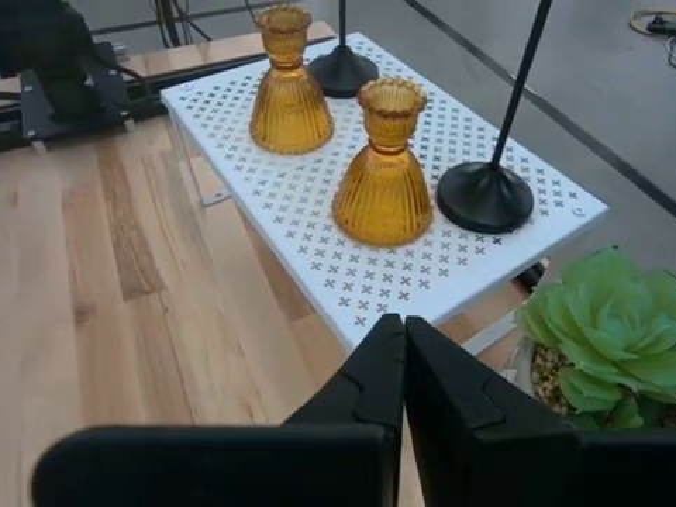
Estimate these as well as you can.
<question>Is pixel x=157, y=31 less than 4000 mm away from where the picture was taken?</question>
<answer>yes</answer>
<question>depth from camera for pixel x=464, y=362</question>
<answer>75 mm or so.</answer>
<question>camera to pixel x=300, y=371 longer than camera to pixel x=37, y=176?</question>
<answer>no</answer>
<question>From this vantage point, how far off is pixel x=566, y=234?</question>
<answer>I'd estimate 304 mm.</answer>
